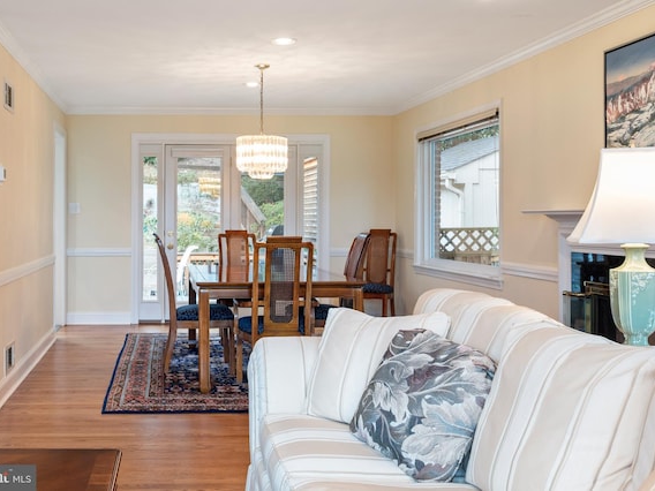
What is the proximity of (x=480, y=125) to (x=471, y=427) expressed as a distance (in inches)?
171

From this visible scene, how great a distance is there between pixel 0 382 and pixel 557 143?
149 inches

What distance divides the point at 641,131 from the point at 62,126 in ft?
18.7

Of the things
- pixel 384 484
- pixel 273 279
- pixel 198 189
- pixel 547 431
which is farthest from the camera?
pixel 198 189

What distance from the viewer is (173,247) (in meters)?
8.11

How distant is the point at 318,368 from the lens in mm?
2750

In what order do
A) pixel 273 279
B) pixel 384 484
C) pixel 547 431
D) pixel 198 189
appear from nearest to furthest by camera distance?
pixel 547 431
pixel 384 484
pixel 273 279
pixel 198 189

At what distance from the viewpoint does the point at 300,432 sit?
2433 mm

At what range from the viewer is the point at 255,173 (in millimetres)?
6346

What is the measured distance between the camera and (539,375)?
5.95 feet

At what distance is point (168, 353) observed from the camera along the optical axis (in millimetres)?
5165

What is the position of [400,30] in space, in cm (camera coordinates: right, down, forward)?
(45, -133, 470)

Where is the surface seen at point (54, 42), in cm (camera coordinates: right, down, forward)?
(-179, -134, 498)

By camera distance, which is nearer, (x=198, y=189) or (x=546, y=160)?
(x=546, y=160)

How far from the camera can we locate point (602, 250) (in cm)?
420

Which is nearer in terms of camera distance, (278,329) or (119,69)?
(278,329)

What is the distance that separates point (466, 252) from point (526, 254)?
4.54 feet

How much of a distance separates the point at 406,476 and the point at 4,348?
11.7 ft

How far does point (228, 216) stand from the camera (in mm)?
8208

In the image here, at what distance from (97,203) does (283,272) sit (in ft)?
12.7

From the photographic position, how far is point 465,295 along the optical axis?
276 cm

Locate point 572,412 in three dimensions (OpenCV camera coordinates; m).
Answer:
(0.53, 0.36, 1.64)

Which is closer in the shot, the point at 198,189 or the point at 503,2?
the point at 503,2
